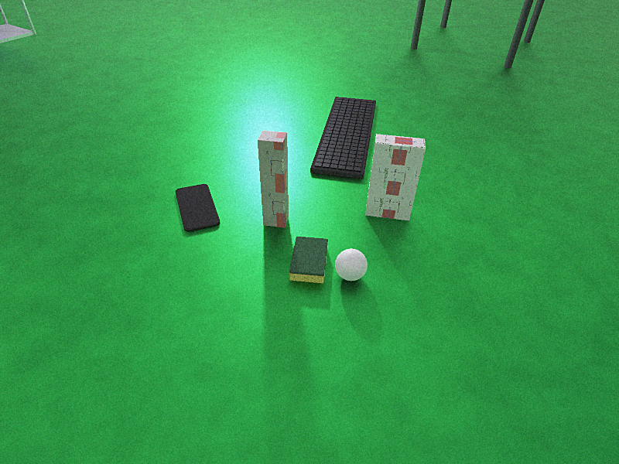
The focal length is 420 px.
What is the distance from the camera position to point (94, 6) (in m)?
2.16

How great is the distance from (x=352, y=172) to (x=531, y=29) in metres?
1.38

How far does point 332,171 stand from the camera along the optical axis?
3.286 ft

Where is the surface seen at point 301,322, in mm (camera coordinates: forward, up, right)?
(682, -147, -13)

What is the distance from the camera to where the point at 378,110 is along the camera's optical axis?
50.85 inches

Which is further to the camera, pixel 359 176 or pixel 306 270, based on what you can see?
pixel 359 176

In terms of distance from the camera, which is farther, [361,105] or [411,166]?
[361,105]

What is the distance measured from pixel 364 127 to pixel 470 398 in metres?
0.78

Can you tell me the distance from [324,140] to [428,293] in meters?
0.54

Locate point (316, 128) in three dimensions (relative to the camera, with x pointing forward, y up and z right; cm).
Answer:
(119.1, 29.4, 2.1)

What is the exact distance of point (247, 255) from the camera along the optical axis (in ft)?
2.61

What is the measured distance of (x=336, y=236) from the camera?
84.3cm

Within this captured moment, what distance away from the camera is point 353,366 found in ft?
2.04

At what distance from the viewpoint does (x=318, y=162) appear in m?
1.02

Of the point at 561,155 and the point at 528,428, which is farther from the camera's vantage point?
the point at 561,155

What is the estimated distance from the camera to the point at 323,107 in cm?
130.1

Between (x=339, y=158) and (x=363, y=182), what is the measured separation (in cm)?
9.7
